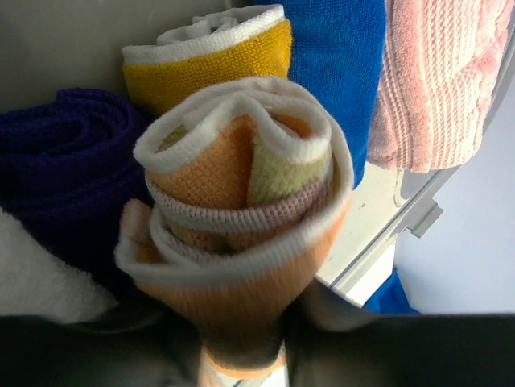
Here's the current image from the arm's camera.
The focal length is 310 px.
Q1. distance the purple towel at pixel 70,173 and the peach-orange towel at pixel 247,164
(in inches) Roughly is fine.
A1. 2 inches

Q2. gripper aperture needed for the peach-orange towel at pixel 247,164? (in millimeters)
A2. 47 millimeters

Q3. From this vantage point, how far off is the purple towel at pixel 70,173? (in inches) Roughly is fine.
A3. 4 inches

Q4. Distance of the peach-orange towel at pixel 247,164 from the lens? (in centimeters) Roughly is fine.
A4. 7 centimeters

